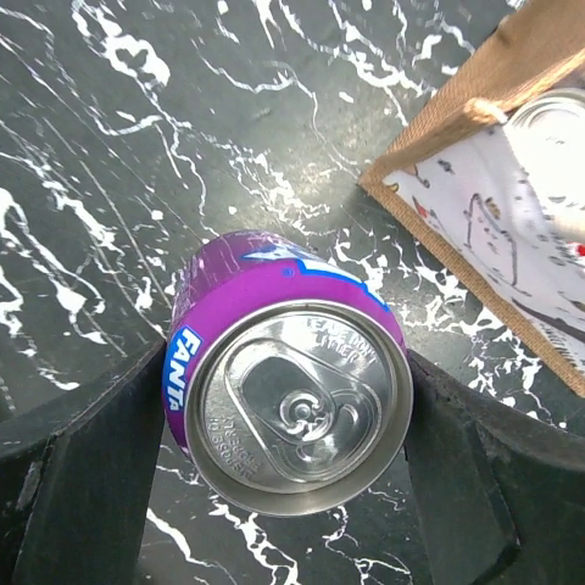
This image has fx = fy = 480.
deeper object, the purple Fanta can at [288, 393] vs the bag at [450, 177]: the bag
